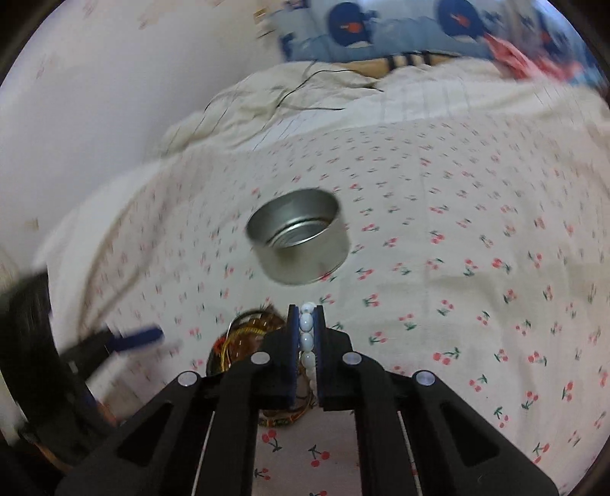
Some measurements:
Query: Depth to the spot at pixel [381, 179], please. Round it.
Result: Approx. 29 cm.
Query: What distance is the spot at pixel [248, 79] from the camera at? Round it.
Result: Approx. 74 cm.
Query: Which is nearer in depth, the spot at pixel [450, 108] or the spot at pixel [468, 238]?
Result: The spot at pixel [468, 238].
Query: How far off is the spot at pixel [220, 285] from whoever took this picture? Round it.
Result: Approx. 26 cm.
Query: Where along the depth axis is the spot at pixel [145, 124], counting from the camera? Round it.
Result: Approx. 61 cm.
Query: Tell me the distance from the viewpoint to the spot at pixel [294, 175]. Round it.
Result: Approx. 38 cm.
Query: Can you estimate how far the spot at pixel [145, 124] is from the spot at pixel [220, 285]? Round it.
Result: Approx. 81 cm.
